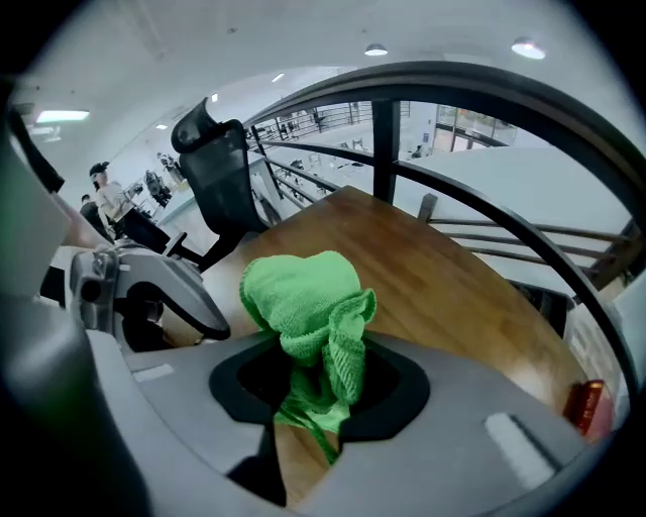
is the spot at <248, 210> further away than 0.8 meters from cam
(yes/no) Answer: No.
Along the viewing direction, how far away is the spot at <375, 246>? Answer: 26.4 centimeters.
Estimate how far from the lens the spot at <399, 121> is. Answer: 27.6 centimeters.
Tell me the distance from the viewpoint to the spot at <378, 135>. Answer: 32.3 centimeters.
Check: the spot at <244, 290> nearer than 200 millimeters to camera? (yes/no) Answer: Yes.
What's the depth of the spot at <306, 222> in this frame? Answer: 34.2 centimeters.
